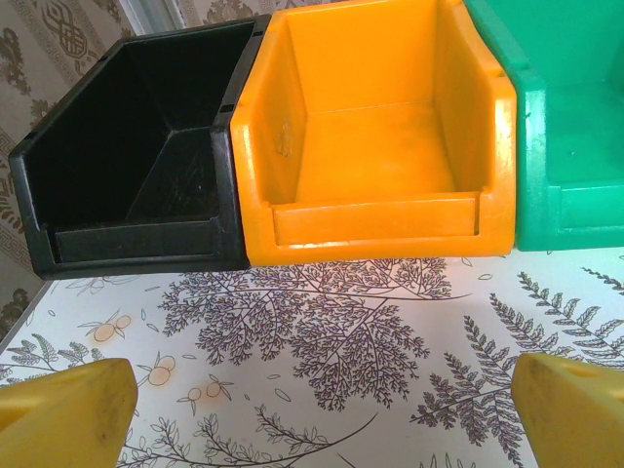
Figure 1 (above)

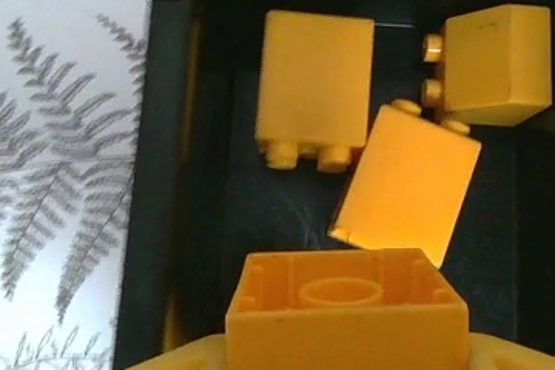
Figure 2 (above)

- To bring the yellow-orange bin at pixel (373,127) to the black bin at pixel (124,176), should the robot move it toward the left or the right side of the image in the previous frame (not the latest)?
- Left.
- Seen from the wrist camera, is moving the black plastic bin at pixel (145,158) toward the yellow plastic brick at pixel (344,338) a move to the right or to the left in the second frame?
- Right.
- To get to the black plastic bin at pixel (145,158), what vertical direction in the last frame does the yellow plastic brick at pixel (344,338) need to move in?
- Up.
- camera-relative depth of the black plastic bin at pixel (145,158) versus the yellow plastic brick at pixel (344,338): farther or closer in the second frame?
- Farther.
